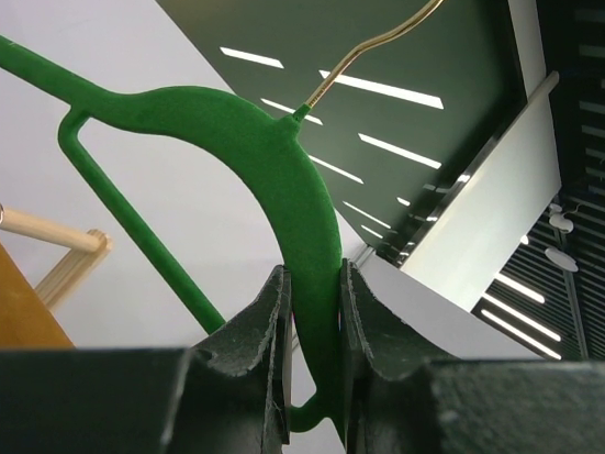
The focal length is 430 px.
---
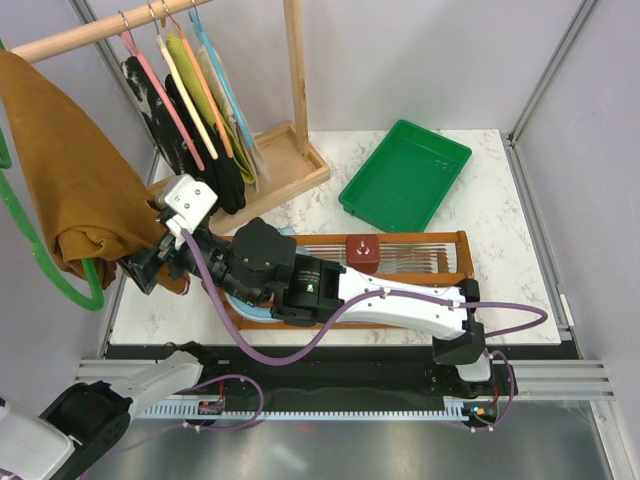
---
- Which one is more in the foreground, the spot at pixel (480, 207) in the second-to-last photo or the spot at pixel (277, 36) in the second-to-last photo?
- the spot at pixel (277, 36) in the second-to-last photo
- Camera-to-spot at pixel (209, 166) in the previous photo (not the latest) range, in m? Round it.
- roughly 0.9 meters
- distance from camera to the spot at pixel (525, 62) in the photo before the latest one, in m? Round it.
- roughly 1.6 meters
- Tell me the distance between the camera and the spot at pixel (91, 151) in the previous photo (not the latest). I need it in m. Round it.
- roughly 0.8 meters
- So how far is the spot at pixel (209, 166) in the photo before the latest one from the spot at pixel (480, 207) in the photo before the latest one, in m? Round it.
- roughly 1.4 meters
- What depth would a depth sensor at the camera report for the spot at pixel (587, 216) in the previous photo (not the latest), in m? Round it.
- roughly 2.3 meters
